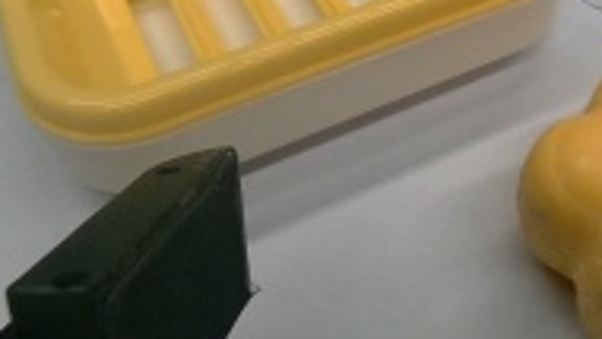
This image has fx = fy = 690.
depth at the spot at pixel [464, 188]: 160 millimeters
farthest of the spot at pixel [546, 296] and the spot at pixel [537, 30]: the spot at pixel [537, 30]
the spot at pixel [552, 245] range from camera: 129 millimeters
